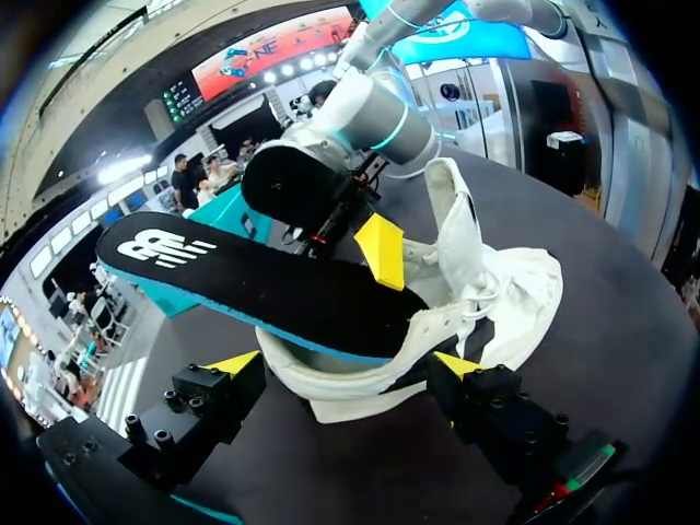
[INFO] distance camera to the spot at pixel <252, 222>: 0.498 metres.
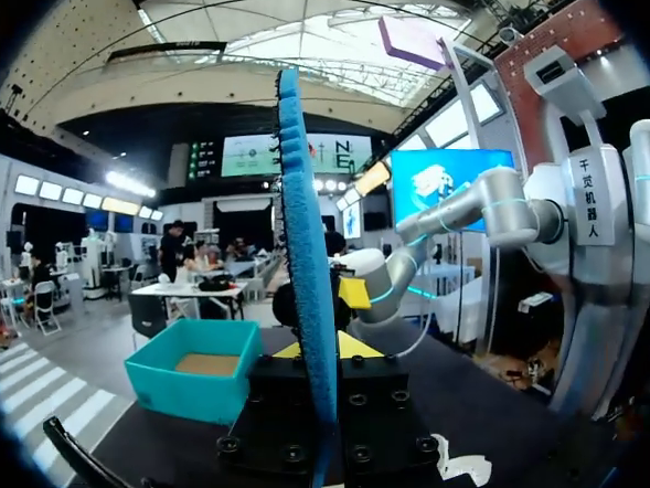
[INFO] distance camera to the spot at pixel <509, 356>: 1.506 metres.
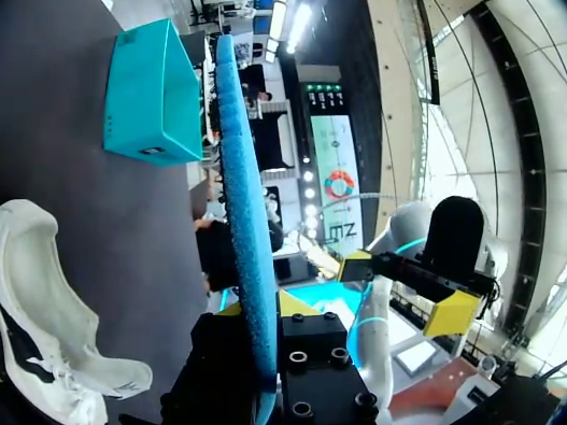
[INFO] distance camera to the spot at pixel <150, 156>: 0.486 metres.
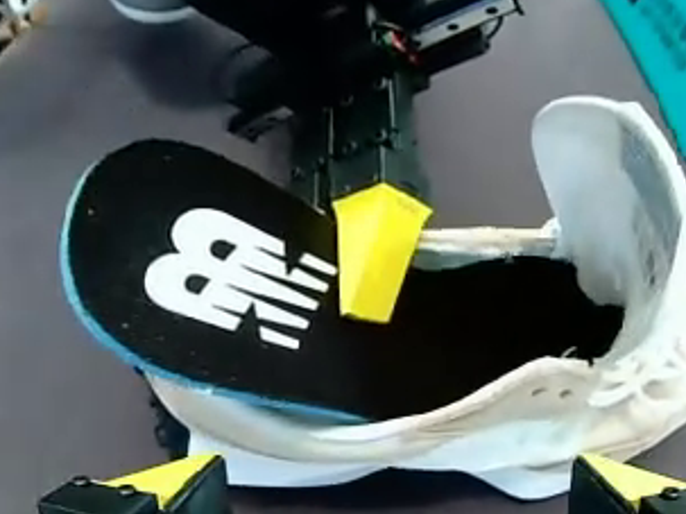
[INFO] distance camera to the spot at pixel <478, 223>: 0.281 metres.
